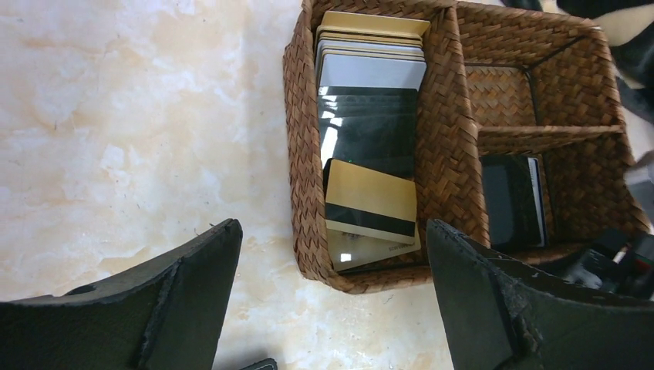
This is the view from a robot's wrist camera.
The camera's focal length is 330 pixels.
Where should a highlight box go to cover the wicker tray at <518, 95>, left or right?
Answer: Right
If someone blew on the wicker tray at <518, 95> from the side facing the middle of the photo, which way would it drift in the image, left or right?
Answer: Right
